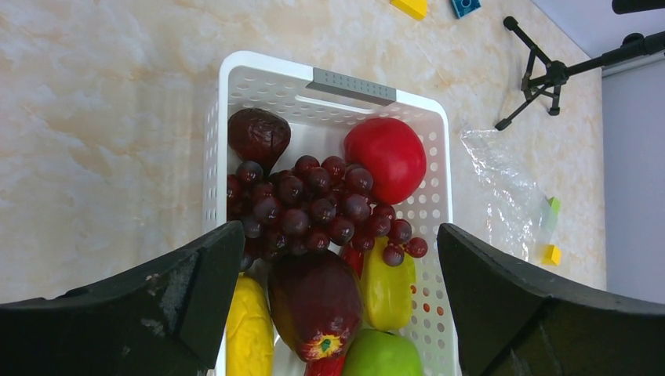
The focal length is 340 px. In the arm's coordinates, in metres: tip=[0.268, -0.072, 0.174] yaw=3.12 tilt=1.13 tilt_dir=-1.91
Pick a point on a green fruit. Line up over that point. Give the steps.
Green fruit: pixel (382, 356)
Going straight down, the gripper lands at: (250, 235)
Offset right in the image ≈ 0.112 m
Offset up in the image ≈ -0.098 m
Image right, in the arm's axes = (cos(yaw), sin(yaw)) = (cos(3.12), sin(3.12)) = (-1.000, 0.022)
Image up, in the arm's axes = (-sin(yaw), cos(yaw)) = (-0.022, -1.000)
Move = offset right × image right + offset up × image up = 0.112 × (-1.000, 0.022) + (-0.098) × (-0.022, -1.000) = (-0.110, 0.100) m
Goal = tip + move = (0.268, -0.072) + (-0.110, 0.100) = (0.158, 0.028) m
Length of the move = √((-0.110)² + 0.100²) = 0.149 m
Lined up to begin with (within 0.02 m)? 0.149 ≥ 0.02, so no
